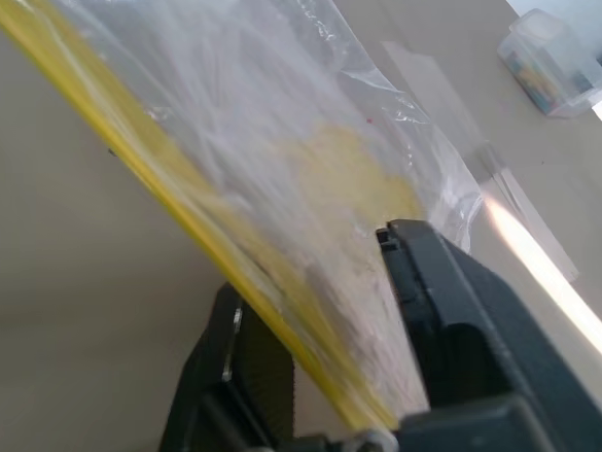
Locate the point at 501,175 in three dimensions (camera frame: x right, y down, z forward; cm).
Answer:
(13.9, -3.5, 28.3)

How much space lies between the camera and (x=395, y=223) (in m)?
0.08

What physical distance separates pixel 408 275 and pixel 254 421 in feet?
0.12

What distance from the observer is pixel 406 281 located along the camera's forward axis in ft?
0.23

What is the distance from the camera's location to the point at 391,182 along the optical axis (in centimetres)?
15.4

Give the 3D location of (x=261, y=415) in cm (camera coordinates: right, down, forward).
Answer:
(-0.6, 3.1, 6.7)

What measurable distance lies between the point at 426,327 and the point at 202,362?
3.7 centimetres

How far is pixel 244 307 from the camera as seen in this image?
2.82 inches

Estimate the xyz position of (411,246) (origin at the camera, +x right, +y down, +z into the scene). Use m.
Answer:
(0.020, 0.004, 0.073)

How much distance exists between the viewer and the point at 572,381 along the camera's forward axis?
54mm

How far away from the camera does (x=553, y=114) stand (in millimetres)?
433

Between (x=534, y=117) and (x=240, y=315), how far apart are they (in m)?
0.44

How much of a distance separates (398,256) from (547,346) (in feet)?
0.09

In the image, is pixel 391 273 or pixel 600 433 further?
pixel 391 273

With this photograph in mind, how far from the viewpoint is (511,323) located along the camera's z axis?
0.06 meters

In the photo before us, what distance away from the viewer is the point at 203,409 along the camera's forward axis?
0.06m

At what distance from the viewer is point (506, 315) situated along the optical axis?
0.200 feet

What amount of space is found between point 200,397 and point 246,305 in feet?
0.06

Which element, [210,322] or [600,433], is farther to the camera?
[210,322]

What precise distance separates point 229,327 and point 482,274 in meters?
0.04
